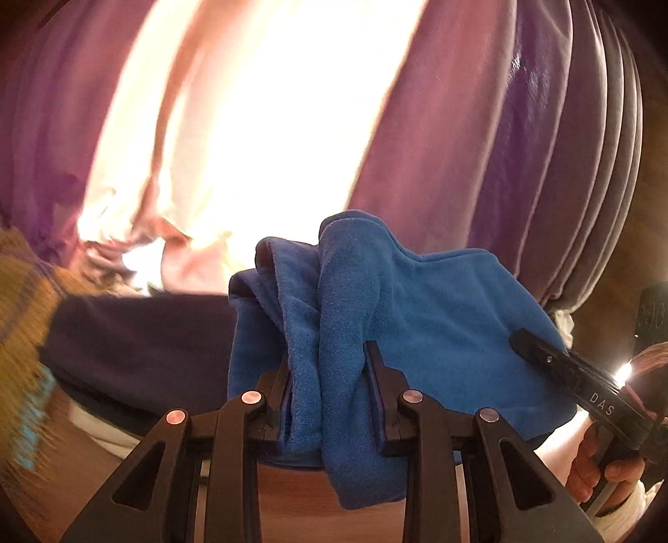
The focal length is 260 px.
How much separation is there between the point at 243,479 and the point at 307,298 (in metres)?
0.087

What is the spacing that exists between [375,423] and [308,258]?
94 mm

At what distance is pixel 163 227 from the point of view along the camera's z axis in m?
0.314

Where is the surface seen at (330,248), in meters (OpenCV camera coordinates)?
(0.000, -0.018, 0.135)

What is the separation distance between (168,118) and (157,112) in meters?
0.036

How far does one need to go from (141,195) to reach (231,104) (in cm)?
20.6

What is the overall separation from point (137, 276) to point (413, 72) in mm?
650

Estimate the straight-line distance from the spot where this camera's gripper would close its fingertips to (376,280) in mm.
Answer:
43

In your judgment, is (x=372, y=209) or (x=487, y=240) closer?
(x=372, y=209)

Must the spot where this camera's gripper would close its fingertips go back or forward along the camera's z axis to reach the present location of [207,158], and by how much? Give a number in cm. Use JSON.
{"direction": "forward", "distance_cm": 15.4}

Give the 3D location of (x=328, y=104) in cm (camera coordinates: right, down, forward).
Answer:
(-0.4, -25.3, 29.9)

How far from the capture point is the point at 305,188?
0.389m

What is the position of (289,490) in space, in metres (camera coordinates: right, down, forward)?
(-0.051, 0.254, 0.228)

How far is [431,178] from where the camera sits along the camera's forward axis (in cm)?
35.8

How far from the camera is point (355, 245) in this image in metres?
0.136

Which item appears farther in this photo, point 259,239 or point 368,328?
point 259,239

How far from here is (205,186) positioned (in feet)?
1.038

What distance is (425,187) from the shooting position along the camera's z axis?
37.1 centimetres

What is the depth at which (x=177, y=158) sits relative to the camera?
252 mm

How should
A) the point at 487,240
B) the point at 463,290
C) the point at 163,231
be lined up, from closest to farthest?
the point at 463,290 → the point at 163,231 → the point at 487,240

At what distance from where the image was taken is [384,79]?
294mm

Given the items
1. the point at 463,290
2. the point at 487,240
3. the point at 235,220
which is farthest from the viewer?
the point at 487,240

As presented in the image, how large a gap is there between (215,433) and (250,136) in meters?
0.356

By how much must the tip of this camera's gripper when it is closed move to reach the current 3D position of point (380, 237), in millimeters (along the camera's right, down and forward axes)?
(30, -61, 22)

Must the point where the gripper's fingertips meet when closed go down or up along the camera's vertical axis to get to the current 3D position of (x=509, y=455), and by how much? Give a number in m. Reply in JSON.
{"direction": "down", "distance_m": 0.018}

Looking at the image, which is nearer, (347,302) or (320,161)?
(347,302)

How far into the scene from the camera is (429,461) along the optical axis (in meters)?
0.050
